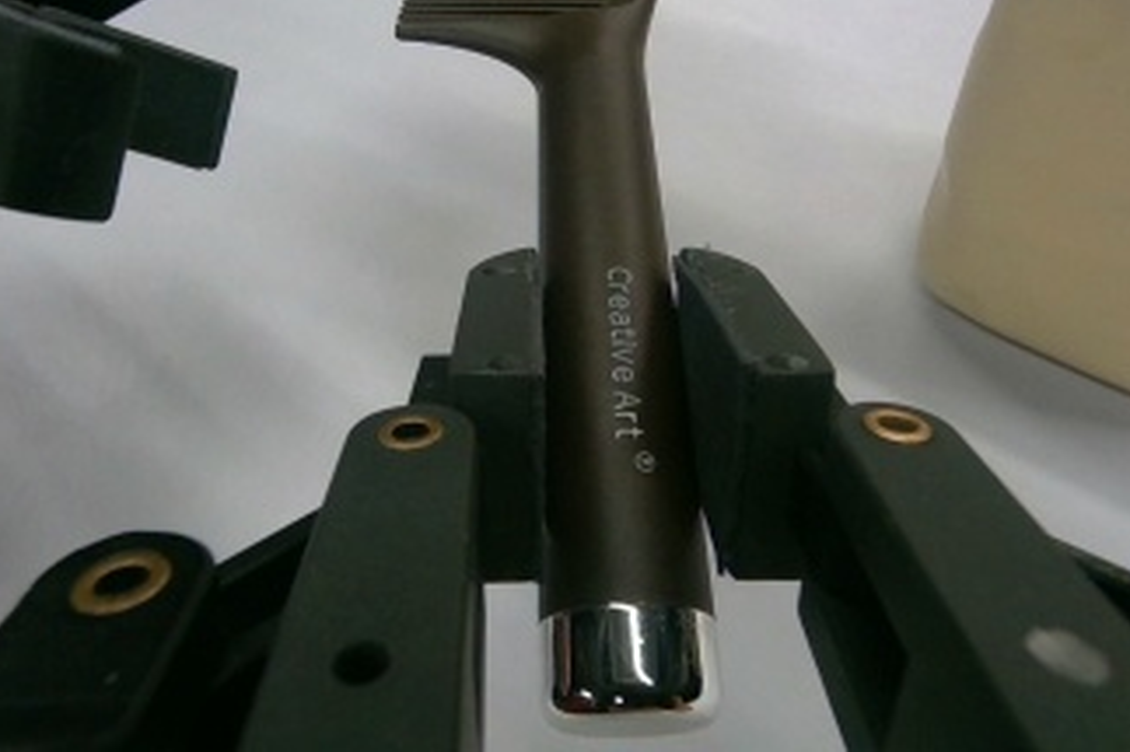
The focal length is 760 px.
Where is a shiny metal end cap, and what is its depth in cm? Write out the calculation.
Position in the image: (631, 659)
Edges: (545, 674), (717, 667)
Size in the image = √((717 - 545)² + (674 - 667)²) = 172 px
Real size ≈ 1.7 cm
Distance = focal length · real size / size in the image = 760 · 1.7 / 172 = 7.5 cm
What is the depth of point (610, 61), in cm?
11.5
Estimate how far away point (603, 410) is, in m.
0.09
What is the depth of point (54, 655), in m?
0.05
